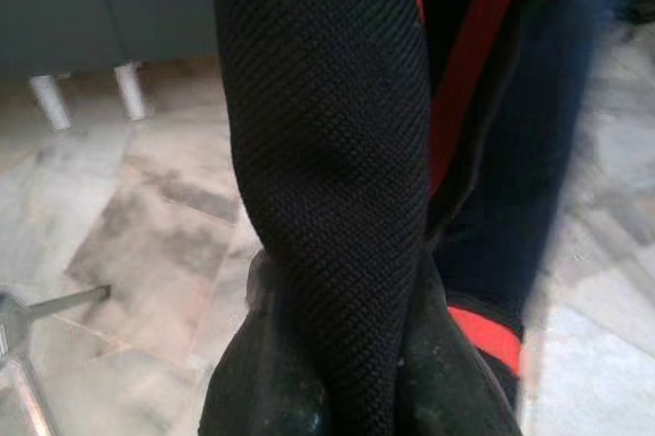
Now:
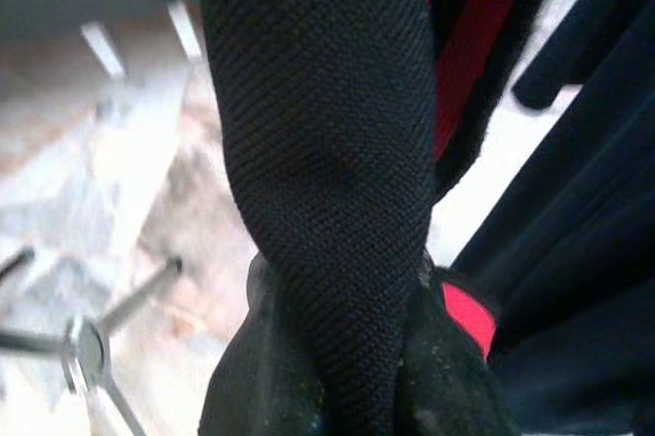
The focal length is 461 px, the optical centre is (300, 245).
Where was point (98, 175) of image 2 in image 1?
[33, 211]
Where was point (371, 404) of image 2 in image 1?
on the gripper
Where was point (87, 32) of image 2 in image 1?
[36, 85]
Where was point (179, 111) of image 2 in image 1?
[120, 160]
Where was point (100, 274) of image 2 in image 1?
[25, 299]
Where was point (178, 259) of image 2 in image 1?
[107, 287]
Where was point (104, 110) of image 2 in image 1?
[45, 156]
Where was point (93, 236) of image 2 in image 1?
[20, 265]
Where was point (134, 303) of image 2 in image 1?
[59, 304]
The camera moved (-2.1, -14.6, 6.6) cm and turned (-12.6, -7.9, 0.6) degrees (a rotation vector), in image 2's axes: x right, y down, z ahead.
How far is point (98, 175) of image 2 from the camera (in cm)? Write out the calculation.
Same point in image 1: (33, 211)
Lens distortion: small
Without the rotation = (33, 211) rotated by (12.6, 7.9, -0.6) degrees = (103, 114)
Parallax in y = 114 - 175 = -61 px
Pixels from centre = 114 - 245 = -131 px
Depth = (focal length * move down - pixels from centre * move ahead) / parallax = (461 * (-14.6) - (-131) * 6.6) / (-61) = (-6730.6 - (-864.6)) / (-61) = -5866 / (-61) = 96.2 cm
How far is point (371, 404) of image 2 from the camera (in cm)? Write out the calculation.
Same point in image 1: it moves with the camera, so can't triangulate
Depth ≈ 5.7 cm
